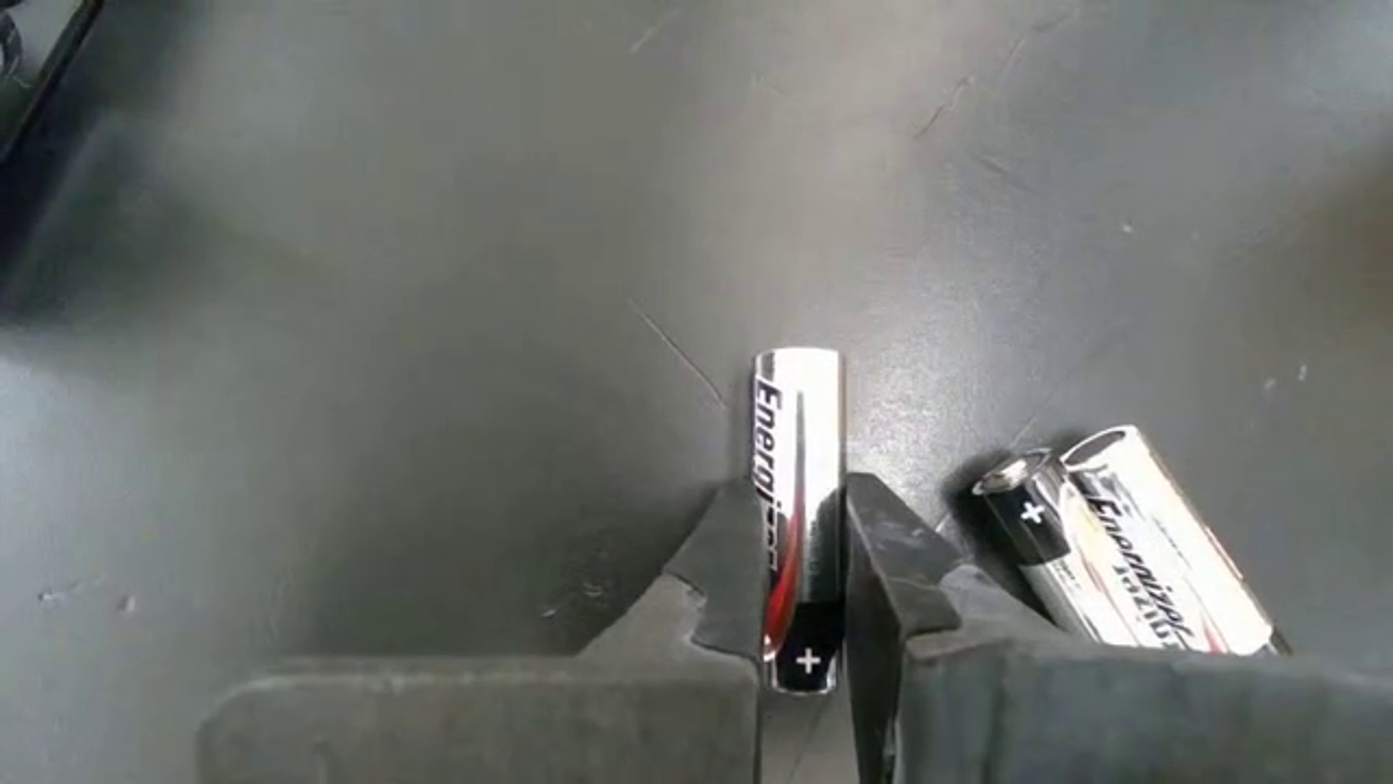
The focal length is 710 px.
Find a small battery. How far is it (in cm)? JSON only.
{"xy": [1187, 576], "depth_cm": 10.8}
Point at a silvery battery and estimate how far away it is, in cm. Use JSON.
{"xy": [799, 384], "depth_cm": 11.2}
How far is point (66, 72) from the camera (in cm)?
11.0
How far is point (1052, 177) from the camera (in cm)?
12.4
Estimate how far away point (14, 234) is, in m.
0.107
